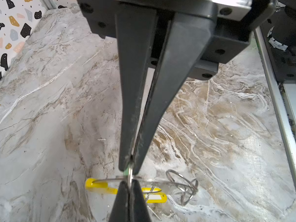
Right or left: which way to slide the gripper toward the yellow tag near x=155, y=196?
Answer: right
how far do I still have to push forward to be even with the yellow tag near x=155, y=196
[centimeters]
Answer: 10.7
